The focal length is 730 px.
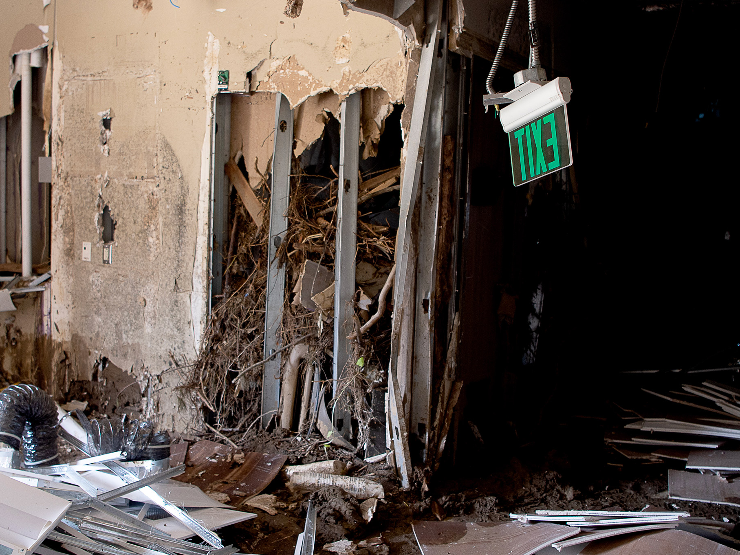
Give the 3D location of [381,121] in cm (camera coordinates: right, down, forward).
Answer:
(6, -89, 417)

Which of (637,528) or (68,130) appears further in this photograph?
(68,130)

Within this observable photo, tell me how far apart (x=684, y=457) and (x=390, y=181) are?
2.30 m

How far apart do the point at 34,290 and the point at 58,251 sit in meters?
0.35

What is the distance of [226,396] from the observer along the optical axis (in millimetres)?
4672

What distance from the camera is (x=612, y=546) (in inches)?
119

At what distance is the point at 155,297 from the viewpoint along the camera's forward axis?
16.0ft

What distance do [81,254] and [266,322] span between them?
1.65 metres

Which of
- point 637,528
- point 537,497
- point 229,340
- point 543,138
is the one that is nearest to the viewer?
point 543,138

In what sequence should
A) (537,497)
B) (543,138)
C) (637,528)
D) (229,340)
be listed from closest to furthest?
(543,138) → (637,528) → (537,497) → (229,340)

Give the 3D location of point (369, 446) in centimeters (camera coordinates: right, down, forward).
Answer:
(-1, 96, 419)

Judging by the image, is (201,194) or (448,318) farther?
(201,194)

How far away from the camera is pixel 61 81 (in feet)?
17.1

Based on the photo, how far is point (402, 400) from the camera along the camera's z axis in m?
3.76

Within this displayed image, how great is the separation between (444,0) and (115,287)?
298cm

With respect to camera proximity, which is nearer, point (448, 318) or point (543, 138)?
point (543, 138)

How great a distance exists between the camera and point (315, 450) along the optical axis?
170 inches

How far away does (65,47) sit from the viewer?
516cm

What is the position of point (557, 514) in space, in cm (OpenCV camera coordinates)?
(84, 106, 335)

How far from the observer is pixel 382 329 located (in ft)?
13.7

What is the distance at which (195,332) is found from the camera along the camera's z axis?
15.5 ft

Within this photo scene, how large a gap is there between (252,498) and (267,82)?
7.87ft

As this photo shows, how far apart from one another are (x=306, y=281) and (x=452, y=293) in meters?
0.97
